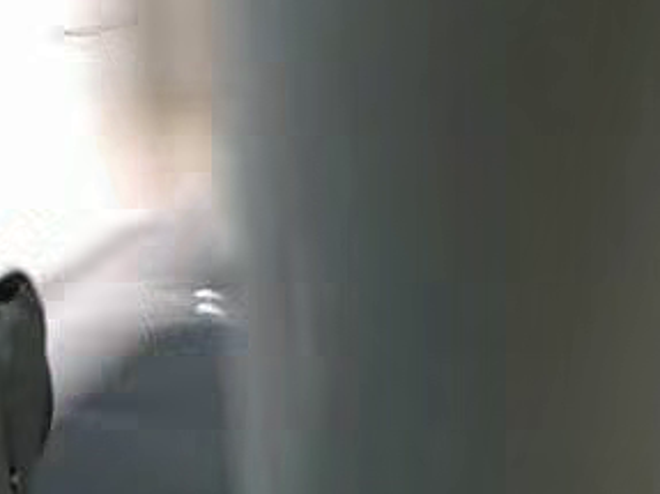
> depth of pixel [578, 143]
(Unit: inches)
1.8 in
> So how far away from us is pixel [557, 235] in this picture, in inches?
1.8 in
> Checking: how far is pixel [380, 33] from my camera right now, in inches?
1.9 in
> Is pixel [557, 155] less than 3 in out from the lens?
Yes
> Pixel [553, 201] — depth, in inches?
1.8 in
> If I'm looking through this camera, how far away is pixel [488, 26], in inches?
1.7 in
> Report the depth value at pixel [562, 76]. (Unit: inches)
1.7 in
